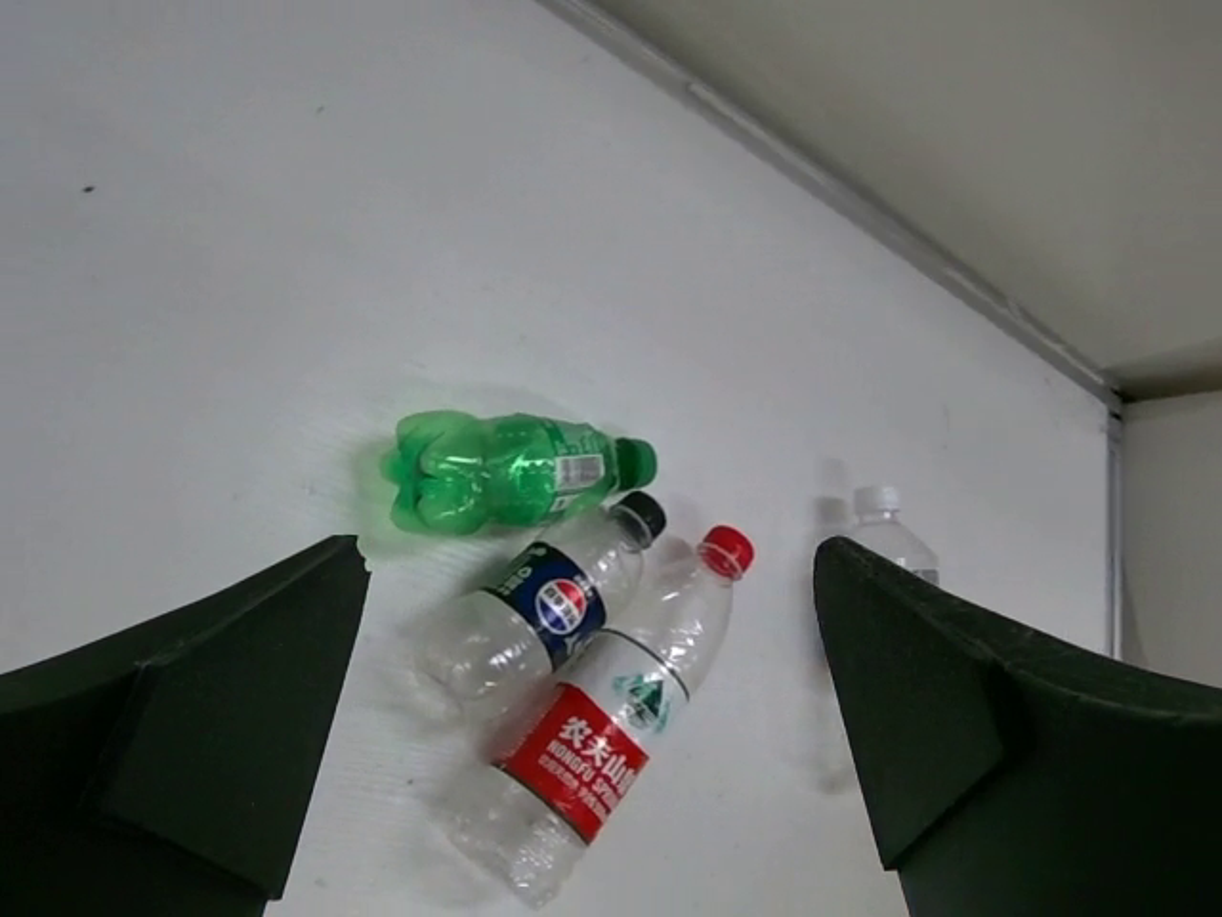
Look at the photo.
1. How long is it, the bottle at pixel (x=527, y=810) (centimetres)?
22.1
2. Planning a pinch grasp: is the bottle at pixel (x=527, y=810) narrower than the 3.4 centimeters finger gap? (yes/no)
No.
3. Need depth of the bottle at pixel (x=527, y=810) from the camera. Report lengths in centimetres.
35.0
